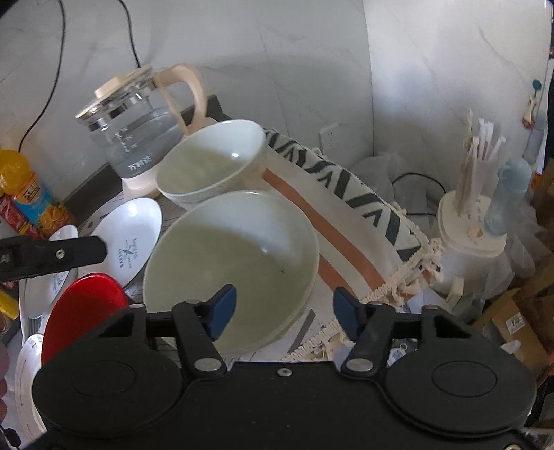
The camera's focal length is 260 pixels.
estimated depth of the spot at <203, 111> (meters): 0.40
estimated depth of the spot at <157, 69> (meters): 0.43
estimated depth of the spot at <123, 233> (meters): 0.37
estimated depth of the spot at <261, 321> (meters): 0.24
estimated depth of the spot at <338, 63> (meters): 0.69
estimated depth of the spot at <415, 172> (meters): 0.89
